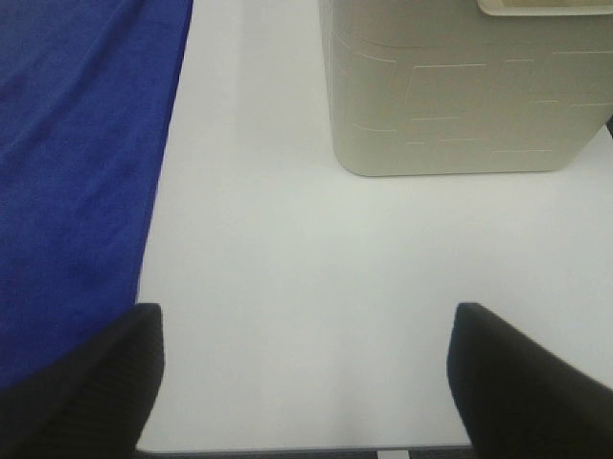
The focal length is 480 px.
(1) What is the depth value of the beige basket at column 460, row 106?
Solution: roughly 34.2 cm
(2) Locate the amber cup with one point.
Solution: I can't find the amber cup in this picture.
